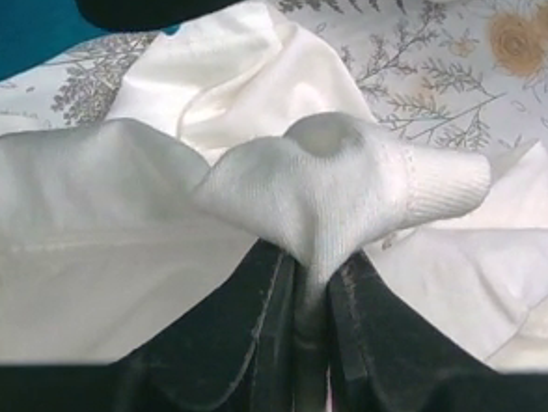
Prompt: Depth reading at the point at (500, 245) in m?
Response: The image puts the point at (500, 245) at a depth of 0.309 m.

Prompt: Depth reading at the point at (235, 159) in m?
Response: The image puts the point at (235, 159) at a depth of 0.131 m.

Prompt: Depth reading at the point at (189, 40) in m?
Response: The image puts the point at (189, 40) at a depth of 0.361 m.

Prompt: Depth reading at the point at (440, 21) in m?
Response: The image puts the point at (440, 21) at a depth of 0.452 m.

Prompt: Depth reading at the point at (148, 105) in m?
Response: The image puts the point at (148, 105) at a depth of 0.363 m.

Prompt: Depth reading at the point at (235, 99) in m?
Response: The image puts the point at (235, 99) at a depth of 0.363 m.

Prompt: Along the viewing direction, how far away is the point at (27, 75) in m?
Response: Along the camera's viewing axis, the point at (27, 75) is 0.363 m out.

